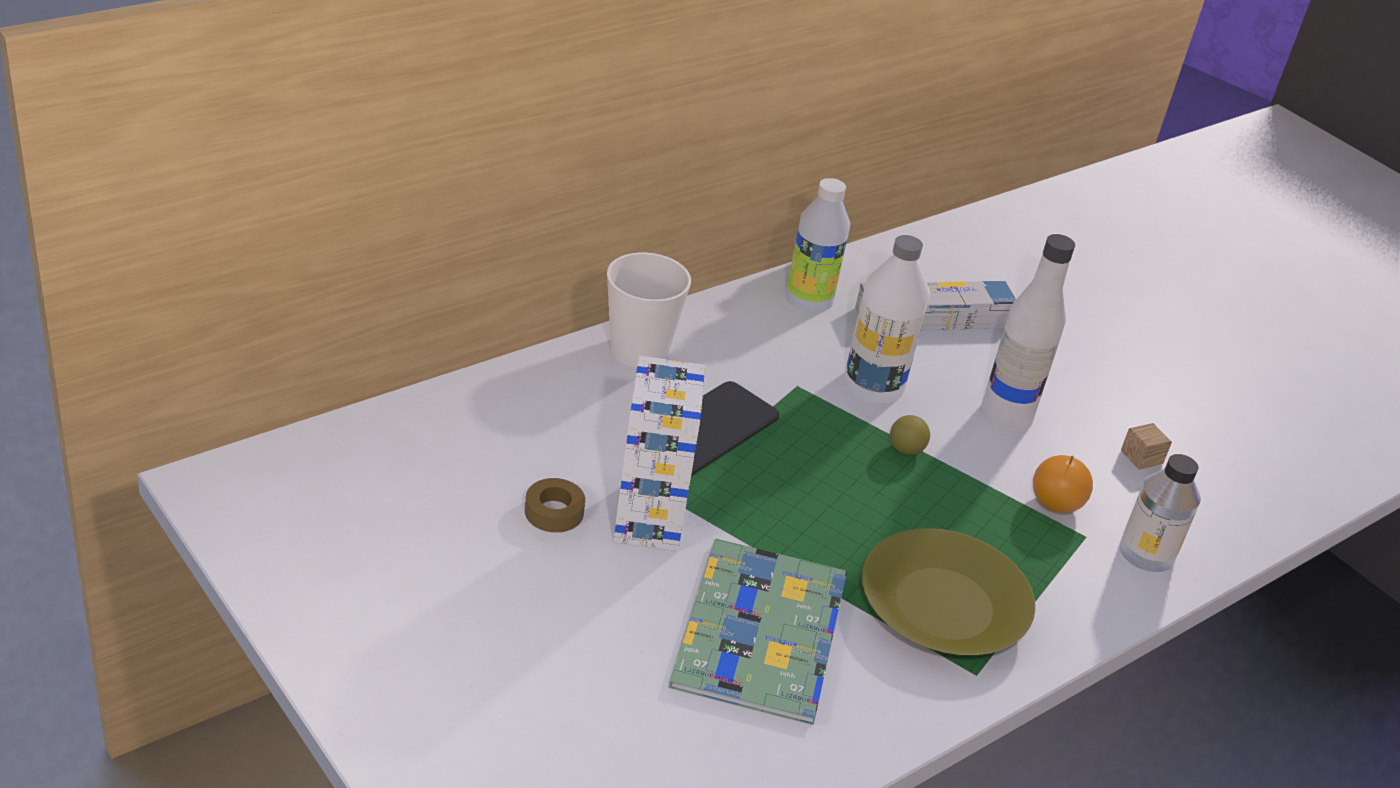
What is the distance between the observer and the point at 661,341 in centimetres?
179.0

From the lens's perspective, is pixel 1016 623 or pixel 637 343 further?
pixel 637 343

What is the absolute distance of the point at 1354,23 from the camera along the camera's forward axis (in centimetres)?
239.6

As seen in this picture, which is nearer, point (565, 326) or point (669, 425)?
point (669, 425)

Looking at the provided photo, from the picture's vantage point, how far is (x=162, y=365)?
69.93 inches

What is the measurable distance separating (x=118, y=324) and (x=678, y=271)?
0.593 metres

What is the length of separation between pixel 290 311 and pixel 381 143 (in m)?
0.220

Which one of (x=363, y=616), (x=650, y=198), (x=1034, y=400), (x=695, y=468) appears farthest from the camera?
(x=650, y=198)

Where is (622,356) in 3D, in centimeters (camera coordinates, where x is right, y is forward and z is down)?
(-8.5, 180.7, -4.1)

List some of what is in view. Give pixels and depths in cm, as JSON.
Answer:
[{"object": "bottle", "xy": [1162, 515], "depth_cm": 161.4}, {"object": "box", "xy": [659, 452], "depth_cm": 151.6}]

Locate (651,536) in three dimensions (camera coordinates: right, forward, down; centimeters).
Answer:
(-4.7, 158.2, 13.7)

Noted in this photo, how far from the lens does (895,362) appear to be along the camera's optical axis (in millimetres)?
1784

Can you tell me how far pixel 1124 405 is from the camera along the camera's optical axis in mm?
1873

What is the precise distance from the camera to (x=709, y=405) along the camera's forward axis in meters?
1.762

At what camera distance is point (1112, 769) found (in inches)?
89.82

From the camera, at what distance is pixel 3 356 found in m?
2.663

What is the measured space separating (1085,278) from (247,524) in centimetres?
108.9

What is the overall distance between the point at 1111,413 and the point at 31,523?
1.539 meters
